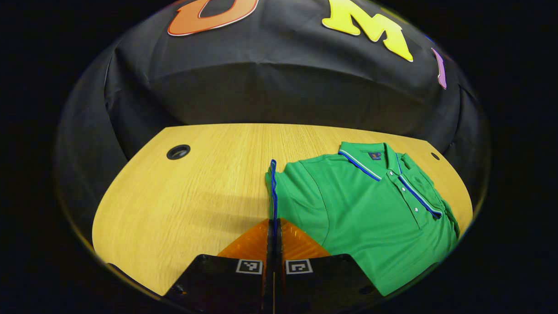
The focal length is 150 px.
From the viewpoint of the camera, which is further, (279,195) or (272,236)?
(279,195)

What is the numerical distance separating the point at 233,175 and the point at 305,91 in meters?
0.263

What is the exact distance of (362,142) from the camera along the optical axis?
31.9 centimetres

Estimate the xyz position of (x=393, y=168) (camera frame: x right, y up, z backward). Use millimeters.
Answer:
(229, -24, -224)

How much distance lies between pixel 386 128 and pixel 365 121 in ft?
0.344

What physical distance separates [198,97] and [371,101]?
0.454 metres

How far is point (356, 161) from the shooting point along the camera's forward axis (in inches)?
9.37

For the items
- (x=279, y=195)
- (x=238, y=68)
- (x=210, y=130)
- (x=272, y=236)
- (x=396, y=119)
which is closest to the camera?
(x=272, y=236)

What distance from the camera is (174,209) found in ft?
0.427

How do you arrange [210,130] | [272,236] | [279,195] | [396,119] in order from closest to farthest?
[272,236] < [279,195] < [210,130] < [396,119]

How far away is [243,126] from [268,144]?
107mm

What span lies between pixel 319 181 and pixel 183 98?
370 millimetres

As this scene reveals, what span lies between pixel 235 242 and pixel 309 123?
344mm

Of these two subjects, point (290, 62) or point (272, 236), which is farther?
point (290, 62)

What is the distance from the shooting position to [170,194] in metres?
0.147

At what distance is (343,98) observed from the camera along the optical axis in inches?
12.51

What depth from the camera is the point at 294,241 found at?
0.094 metres

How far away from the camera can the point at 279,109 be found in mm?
335

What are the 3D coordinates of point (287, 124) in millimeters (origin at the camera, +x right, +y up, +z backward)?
(21, 92, -356)

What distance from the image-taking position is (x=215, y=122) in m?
0.343

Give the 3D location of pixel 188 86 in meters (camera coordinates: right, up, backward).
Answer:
(-0.216, 0.196, -0.260)

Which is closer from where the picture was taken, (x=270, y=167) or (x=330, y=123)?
(x=270, y=167)

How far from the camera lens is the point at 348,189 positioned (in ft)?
0.617
